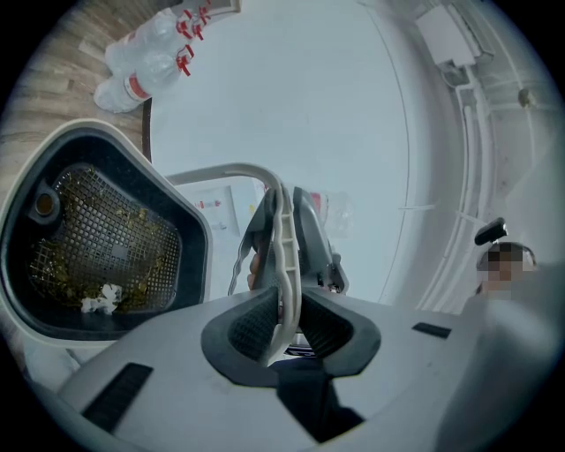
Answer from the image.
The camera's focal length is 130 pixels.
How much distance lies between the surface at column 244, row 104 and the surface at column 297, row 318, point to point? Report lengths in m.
Going straight from the surface at column 244, row 104 to the surface at column 297, row 318 covers 0.786 m.
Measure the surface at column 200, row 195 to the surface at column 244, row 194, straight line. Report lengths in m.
From the surface at column 200, row 195 to the surface at column 244, row 194 it is 0.208 m.
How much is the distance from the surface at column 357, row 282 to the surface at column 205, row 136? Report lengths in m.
The direct distance between the surface at column 357, row 282 and the surface at column 205, row 136 works out to 1.333 m.
